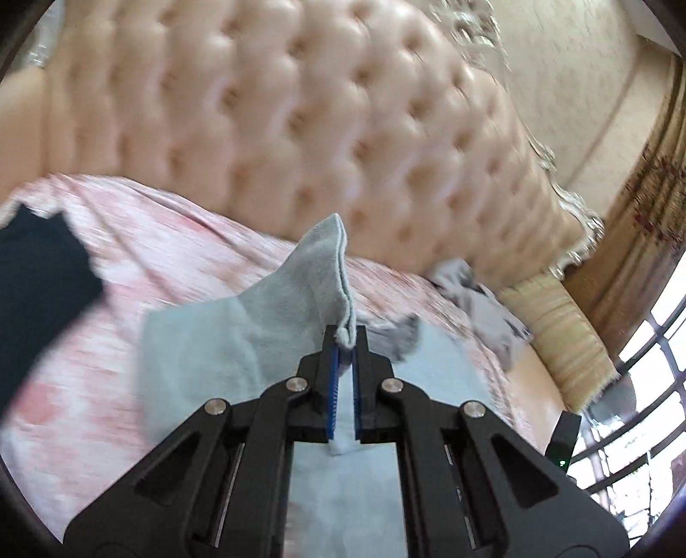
**Looking at this photo, what's the depth of the spot at <406, 396> in millimeters?**
80 millimetres

**Looking at this photo, what's the depth of the spot at <236, 216> in millimeters?**
513 millimetres

**Looking at this photo, what's the depth of the spot at <370, 62> in millimeters?**
412 millimetres

**Looking at this photo, what's the depth of the spot at <166, 380> in millimeters?**
187 millimetres

